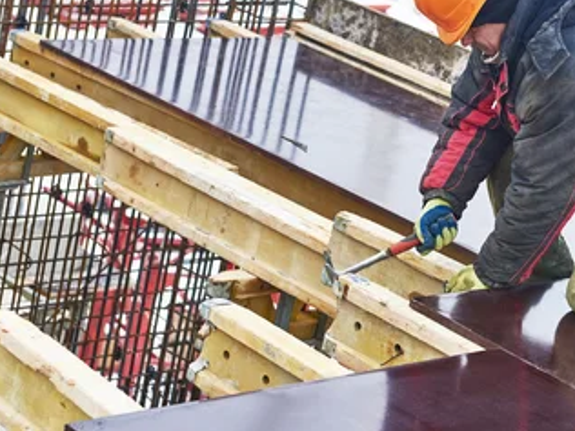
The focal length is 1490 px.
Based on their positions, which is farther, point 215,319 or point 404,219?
point 404,219

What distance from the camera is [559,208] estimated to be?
468cm

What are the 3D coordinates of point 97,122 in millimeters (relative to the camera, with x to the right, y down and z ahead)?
(-751, -367, 6001)

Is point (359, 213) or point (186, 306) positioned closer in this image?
point (359, 213)

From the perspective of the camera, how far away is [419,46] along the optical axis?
843cm

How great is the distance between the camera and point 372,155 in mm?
6442

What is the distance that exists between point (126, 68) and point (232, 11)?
76.3 inches

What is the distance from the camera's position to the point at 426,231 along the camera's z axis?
4.98 metres

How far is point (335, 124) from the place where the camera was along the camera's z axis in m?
6.80

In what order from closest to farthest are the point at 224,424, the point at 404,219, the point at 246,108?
the point at 224,424 < the point at 404,219 < the point at 246,108

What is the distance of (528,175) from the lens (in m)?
4.66

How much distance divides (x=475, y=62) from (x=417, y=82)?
2.86m

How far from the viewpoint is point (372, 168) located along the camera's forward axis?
6.26 meters

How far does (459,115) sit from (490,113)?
0.12m

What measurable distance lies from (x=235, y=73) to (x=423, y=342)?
9.83 ft

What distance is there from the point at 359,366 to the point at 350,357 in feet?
0.14

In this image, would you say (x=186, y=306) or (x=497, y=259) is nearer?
(x=497, y=259)

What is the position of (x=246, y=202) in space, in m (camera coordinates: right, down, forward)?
(-0.14, -0.04, 5.29)

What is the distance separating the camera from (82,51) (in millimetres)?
7108

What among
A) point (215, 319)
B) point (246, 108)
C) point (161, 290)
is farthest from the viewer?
point (161, 290)

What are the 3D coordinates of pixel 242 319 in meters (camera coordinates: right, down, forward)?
(-0.13, 0.31, 4.54)

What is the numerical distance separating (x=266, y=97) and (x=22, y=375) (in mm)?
2970

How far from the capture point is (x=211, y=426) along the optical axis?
3.77 metres
